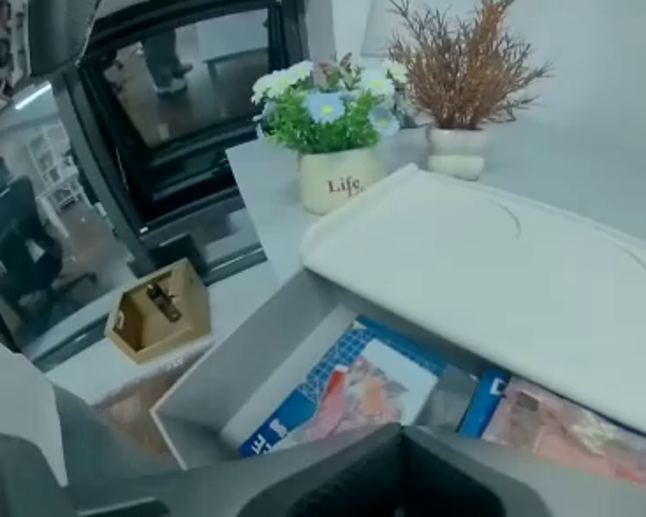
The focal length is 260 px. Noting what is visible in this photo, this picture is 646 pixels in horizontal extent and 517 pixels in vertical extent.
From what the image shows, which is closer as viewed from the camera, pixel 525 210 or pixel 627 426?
pixel 627 426

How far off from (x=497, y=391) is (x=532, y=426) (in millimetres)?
23

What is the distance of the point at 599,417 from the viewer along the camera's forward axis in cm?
5.5

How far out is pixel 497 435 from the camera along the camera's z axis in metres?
0.077

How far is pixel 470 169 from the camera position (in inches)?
14.06

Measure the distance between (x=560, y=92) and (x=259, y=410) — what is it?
1.232 metres

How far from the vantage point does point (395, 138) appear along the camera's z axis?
618mm

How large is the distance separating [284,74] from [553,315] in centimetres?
30.9

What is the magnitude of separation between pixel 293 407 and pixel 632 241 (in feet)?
0.846

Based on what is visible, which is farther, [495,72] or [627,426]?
[495,72]

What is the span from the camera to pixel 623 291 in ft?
0.279

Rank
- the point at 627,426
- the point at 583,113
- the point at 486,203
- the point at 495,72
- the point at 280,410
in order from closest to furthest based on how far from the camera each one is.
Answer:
the point at 627,426
the point at 280,410
the point at 486,203
the point at 495,72
the point at 583,113

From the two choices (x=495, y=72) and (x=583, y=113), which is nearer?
(x=495, y=72)

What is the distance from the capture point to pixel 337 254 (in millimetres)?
161

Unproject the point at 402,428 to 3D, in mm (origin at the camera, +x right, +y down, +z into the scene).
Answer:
(27, 64, 84)

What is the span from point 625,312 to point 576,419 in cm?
7.0

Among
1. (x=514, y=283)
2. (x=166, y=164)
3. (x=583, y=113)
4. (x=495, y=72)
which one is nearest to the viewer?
(x=514, y=283)

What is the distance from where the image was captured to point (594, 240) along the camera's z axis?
4.63 inches

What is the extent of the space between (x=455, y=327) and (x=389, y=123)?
24.2 cm

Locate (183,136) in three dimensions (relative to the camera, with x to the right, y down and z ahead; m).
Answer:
(-0.827, -0.708, 1.499)

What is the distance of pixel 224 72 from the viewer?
132.4cm

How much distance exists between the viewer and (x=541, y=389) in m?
0.076

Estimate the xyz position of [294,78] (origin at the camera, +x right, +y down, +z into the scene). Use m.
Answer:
(-0.035, -0.178, 0.249)
